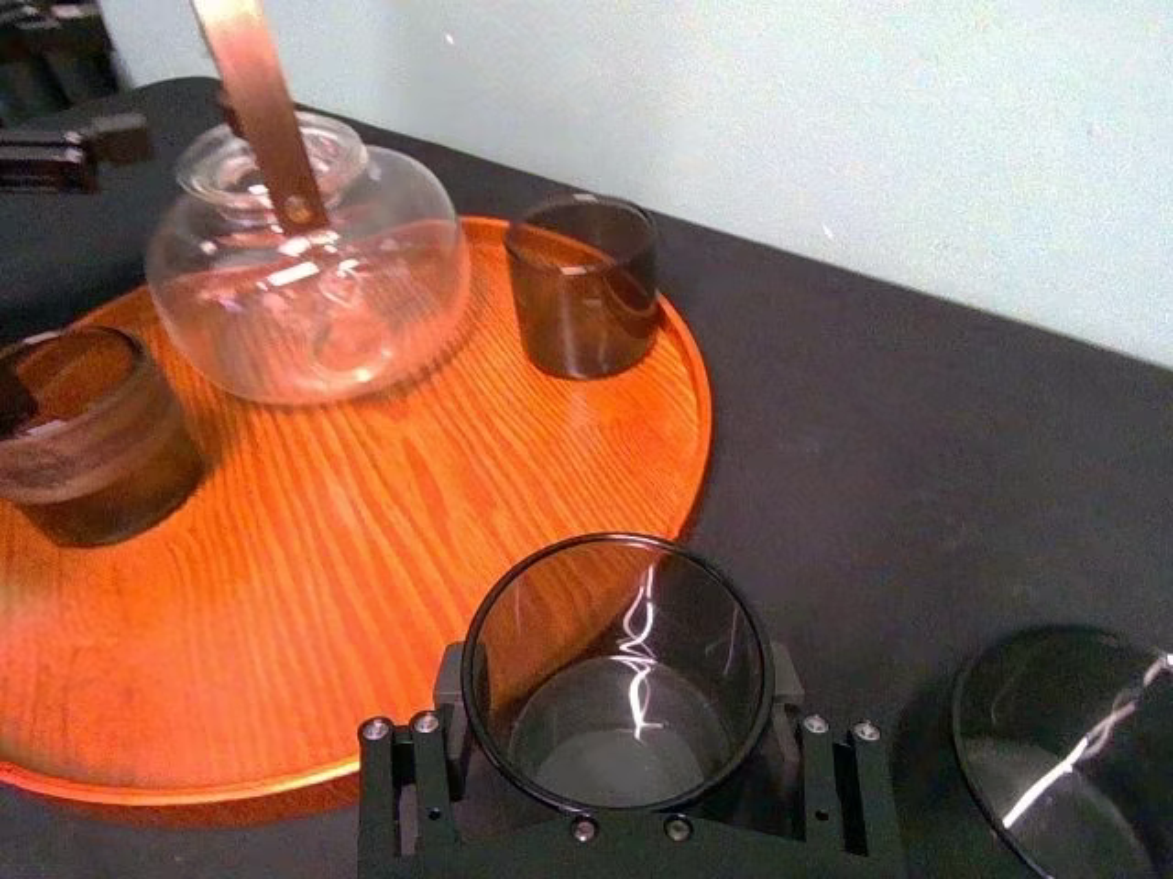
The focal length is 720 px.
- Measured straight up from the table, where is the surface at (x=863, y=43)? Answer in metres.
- 0.105 m.
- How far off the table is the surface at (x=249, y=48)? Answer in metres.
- 0.150 m.
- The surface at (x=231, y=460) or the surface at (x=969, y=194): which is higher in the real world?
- The surface at (x=969, y=194).
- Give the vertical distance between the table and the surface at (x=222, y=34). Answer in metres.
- 0.154 m.
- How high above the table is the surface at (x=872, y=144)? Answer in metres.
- 0.062 m.
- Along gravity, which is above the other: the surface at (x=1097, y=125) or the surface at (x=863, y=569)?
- The surface at (x=1097, y=125).
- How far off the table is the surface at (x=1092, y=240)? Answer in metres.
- 0.041 m.
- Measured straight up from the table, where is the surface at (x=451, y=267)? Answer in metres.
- 0.046 m.
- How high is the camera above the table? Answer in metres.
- 0.210 m.
